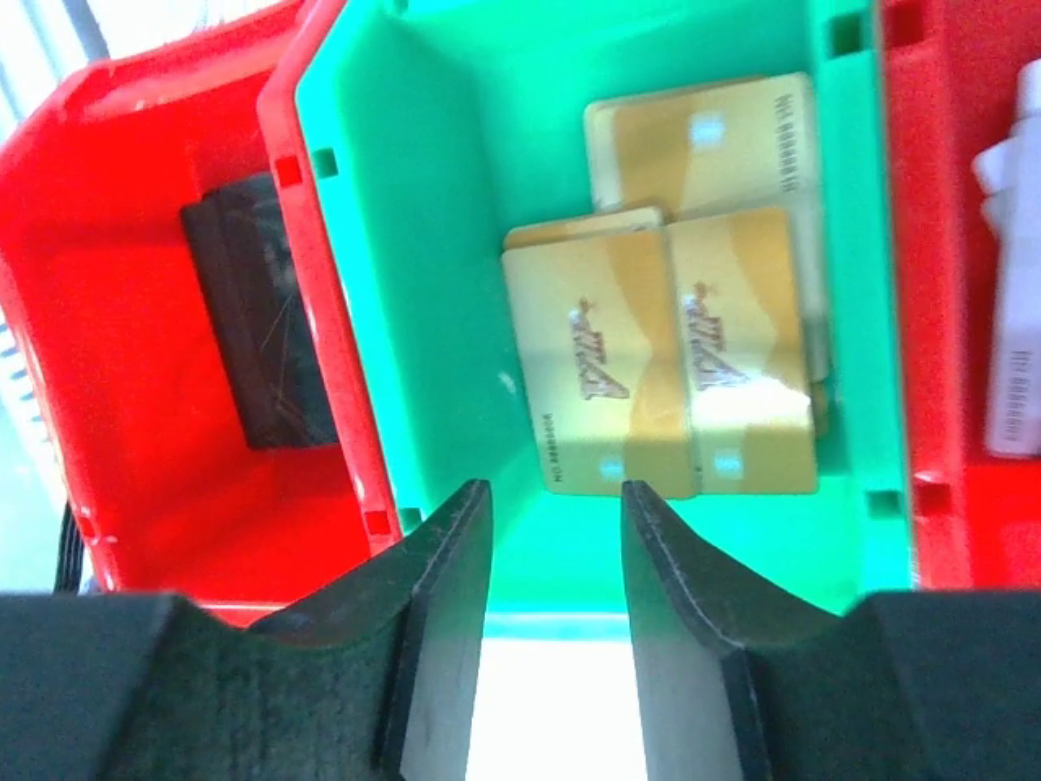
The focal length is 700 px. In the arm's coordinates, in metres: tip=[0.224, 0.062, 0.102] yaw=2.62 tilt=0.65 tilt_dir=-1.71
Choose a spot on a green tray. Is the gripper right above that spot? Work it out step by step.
Green tray: at (448, 85)
Spot straight below the gripper: (629, 393)
Gap right in the image ≈ -0.054 m
Gap up in the image ≈ 0.091 m
Image right, in the arm's axes = (cos(yaw), sin(yaw)) = (cos(2.62), sin(2.62)) = (-0.867, 0.498)
Image up, in the arm's axes = (-sin(yaw), cos(yaw)) = (-0.498, -0.867)
Move = gap right * image right + gap up * image up = -0.054 * (-0.867, 0.498) + 0.091 * (-0.498, -0.867) = (0.002, -0.106) m
New position = tip + move = (0.224, 0.062) + (0.002, -0.106) = (0.226, -0.044) m
Distance to move = sqrt(0.002^2 + (-0.106)^2) = 0.106 m
Lined up (within 0.02 m)? 0.106 >= 0.02, so no
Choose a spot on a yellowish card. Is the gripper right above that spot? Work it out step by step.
Yellowish card: at (592, 305)
Spot straight below the gripper: (629, 393)
Gap right in the image ≈ -0.012 m
Gap up in the image ≈ 0.028 m
Image right, in the arm's axes = (cos(yaw), sin(yaw)) = (cos(2.62), sin(2.62)) = (-0.867, 0.498)
Image up, in the arm's axes = (-sin(yaw), cos(yaw)) = (-0.498, -0.867)
Move = gap right * image right + gap up * image up = -0.012 * (-0.867, 0.498) + 0.028 * (-0.498, -0.867) = (-0.004, -0.030) m
New position = tip + move = (0.224, 0.062) + (-0.004, -0.030) = (0.220, 0.032) m
Distance to move = sqrt((-0.004)^2 + (-0.030)^2) = 0.030 m
Lined up (within 0.02 m)? 0.030 >= 0.02, so no
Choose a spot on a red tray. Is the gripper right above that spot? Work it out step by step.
Red tray: at (1023, 521)
Spot straight below the gripper: (629, 393)
Gap right in the image ≈ 0.107 m
Gap up in the image ≈ -0.019 m
Image right, in the arm's axes = (cos(yaw), sin(yaw)) = (cos(2.62), sin(2.62)) = (-0.867, 0.498)
Image up, in the arm's axes = (-sin(yaw), cos(yaw)) = (-0.498, -0.867)
Move = gap right * image right + gap up * image up = 0.107 * (-0.867, 0.498) + (-0.019) * (-0.498, -0.867) = (-0.083, 0.070) m
New position = tip + move = (0.224, 0.062) + (-0.083, 0.070) = (0.141, 0.132) m
Distance to move = sqrt((-0.083)^2 + 0.070^2) = 0.109 m
Lined up (within 0.02 m)? 0.109 >= 0.02, so no
